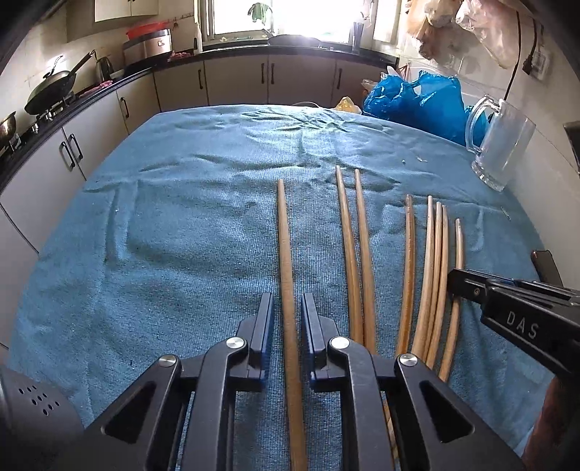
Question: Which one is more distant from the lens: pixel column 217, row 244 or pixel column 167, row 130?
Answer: Pixel column 167, row 130

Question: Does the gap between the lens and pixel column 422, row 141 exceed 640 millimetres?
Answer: No

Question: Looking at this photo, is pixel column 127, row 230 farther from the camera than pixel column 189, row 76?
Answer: No

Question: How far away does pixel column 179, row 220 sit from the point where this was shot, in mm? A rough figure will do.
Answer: 166 millimetres

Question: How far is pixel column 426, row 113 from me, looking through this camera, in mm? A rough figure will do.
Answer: 429 millimetres

